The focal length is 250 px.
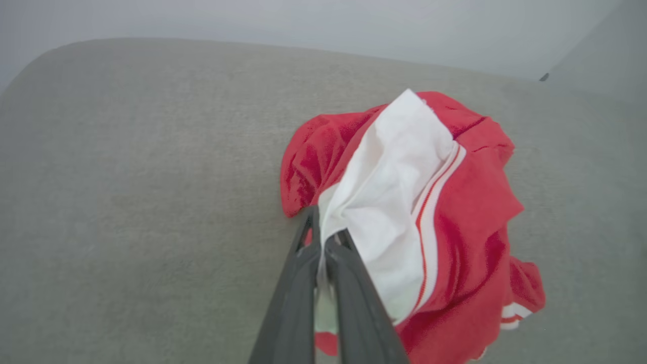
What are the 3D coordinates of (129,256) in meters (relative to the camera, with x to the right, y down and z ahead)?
(-0.154, 0.065, 0.194)

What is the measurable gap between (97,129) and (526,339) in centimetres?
46.8

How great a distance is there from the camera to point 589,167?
0.331 meters

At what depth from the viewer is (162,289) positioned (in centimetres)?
18.7

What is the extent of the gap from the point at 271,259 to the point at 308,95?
0.208 metres

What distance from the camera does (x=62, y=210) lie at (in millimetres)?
206

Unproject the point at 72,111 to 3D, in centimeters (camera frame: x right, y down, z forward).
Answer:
(-28.1, -7.2, 26.5)

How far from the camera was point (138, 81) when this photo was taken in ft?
0.979

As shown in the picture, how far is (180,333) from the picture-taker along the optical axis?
177mm

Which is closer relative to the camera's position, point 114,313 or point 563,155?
point 114,313

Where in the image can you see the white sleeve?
(389, 201)

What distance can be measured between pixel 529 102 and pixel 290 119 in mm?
401

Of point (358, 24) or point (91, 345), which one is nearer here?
point (91, 345)

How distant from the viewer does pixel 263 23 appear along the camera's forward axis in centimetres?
42.0

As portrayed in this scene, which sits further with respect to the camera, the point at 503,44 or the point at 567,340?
the point at 503,44

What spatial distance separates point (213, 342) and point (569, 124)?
1.849 feet

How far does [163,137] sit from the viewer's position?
10.05 inches

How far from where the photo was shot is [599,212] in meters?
0.291
